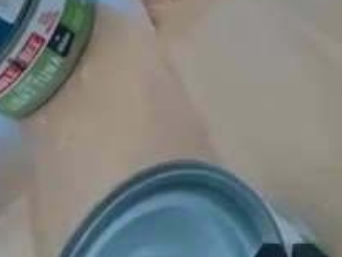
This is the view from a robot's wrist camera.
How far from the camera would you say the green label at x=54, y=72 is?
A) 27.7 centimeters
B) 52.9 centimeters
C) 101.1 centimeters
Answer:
A) 27.7 centimeters
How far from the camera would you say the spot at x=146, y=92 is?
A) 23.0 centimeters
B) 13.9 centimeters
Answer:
A) 23.0 centimeters
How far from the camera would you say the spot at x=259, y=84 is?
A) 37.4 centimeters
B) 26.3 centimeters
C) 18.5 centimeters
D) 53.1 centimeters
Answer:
C) 18.5 centimeters
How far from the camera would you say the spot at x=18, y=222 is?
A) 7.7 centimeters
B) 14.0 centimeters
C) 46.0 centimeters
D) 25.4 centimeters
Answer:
D) 25.4 centimeters
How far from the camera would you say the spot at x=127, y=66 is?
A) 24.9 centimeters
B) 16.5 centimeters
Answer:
A) 24.9 centimeters
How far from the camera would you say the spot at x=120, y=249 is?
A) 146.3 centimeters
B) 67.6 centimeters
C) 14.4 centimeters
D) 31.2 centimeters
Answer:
C) 14.4 centimeters
